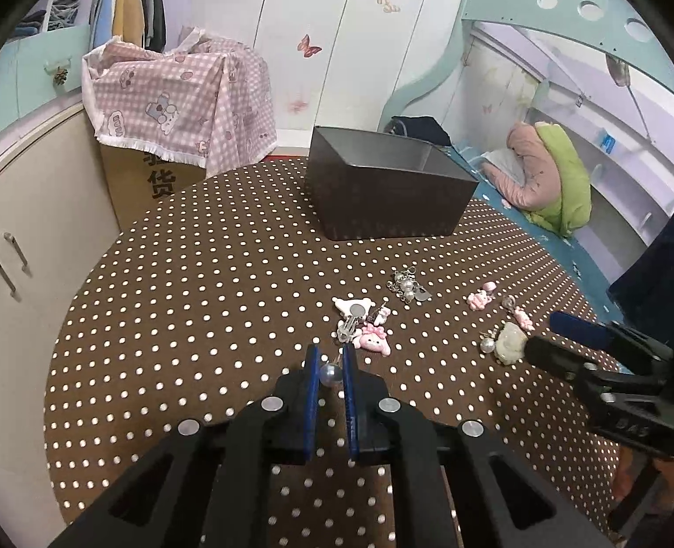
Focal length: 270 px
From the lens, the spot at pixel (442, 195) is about 22.2 cm away.
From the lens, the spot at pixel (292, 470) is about 10.3 cm away.
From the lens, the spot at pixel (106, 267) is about 15.3 cm away.
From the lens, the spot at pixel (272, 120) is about 111.7 cm away.
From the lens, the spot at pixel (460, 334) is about 18.2 cm away.
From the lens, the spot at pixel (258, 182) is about 26.9 cm away.
